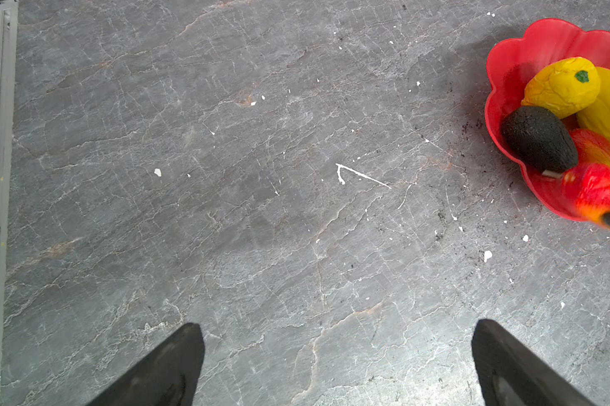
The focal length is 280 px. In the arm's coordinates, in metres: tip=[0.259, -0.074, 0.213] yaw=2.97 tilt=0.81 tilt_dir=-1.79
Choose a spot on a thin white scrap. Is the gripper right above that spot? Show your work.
Thin white scrap: at (349, 169)
Where the gripper would land: (326, 309)
Offset right in the picture ≈ 0.026 m
Offset up in the picture ≈ 0.143 m
Picture right, in the arm's axes = (cos(yaw), sin(yaw)) = (cos(2.97), sin(2.97)) = (-0.985, 0.171)
Picture up, in the arm's axes = (-sin(yaw), cos(yaw)) = (-0.171, -0.985)
Move = offset right × picture right + offset up × picture up = 0.026 × (-0.985, 0.171) + 0.143 × (-0.171, -0.985) = (-0.050, -0.136) m
Goal = tip + move = (0.259, -0.074) + (-0.050, -0.136) = (0.209, -0.210) m
Length of the move = √((-0.050)² + (-0.136)²) = 0.145 m
Lined up (within 0.02 m)? 0.145 ≥ 0.02, so no
